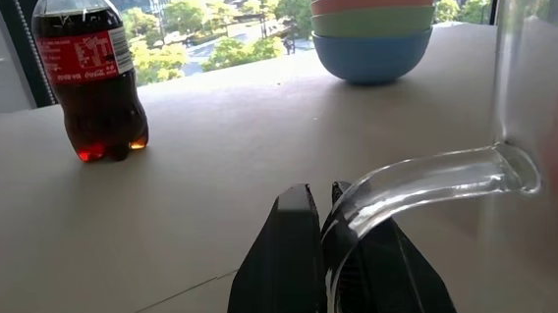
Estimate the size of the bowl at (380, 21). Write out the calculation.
Real span ~ 12.1 cm
Opposite edges: (314, 25), (431, 19)
Apparent span = sqrt((431 - 314)**2 + (25 - 19)**2) = 117 px
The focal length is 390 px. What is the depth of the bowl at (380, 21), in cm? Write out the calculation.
Distance from the camera = focal length * real span / apparent span = 390 * 12.1 / 117 = 40.3 cm
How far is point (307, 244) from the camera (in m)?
0.069
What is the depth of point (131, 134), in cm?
30.4
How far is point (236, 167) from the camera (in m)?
0.272
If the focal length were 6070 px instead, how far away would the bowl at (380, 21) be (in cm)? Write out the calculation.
Distance from the camera = focal length * real span / apparent span = 6070 * 12.1 / 117 = 627.8 cm
